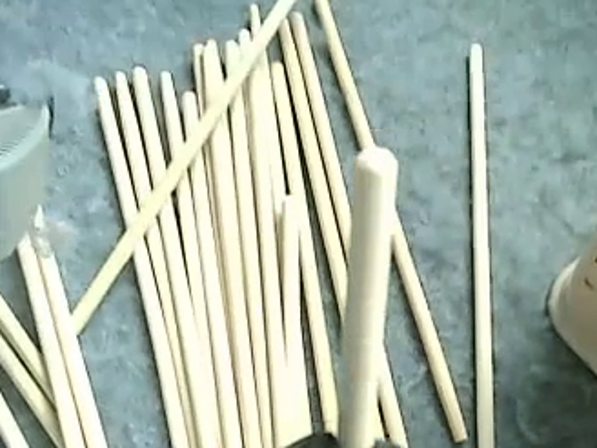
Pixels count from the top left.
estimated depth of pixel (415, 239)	0.302 m.
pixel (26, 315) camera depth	0.291 m.
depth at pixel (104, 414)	0.276 m.
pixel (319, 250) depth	0.300 m.
